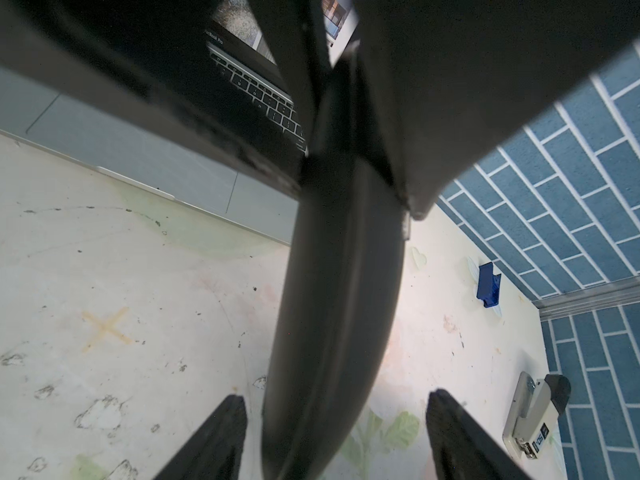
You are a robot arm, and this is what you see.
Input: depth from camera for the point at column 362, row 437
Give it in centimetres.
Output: About 25 centimetres
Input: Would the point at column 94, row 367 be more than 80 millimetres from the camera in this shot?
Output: Yes
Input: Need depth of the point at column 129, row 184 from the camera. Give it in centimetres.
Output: About 23 centimetres
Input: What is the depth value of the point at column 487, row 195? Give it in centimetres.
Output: About 50 centimetres
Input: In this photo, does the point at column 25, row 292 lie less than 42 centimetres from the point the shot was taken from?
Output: Yes
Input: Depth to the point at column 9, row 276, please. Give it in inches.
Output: About 7 inches
